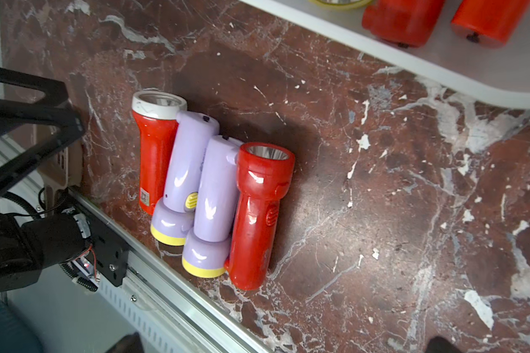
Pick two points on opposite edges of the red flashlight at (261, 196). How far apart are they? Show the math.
Actual span ≈ 12.0 cm
Endpoints: (252, 289), (267, 143)
Span in pixels = √((267 - 252)² + (289 - 143)²) = 147 px
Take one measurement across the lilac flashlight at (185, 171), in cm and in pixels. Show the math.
Actual span ≈ 12.2 cm
Endpoints: (168, 244), (200, 113)
Span in pixels = √((200 - 168)² + (244 - 113)²) = 135 px
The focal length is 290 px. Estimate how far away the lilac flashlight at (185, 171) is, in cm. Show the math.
Depth = focal length × actual span / span in pixels = 290 × 12.2 / 135 = 26.2 cm
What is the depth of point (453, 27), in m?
0.151
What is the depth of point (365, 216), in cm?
22.3
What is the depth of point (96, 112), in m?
0.366
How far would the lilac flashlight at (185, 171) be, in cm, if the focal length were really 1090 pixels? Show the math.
Depth = focal length × actual span / span in pixels = 1090 × 12.2 / 135 = 98.5 cm
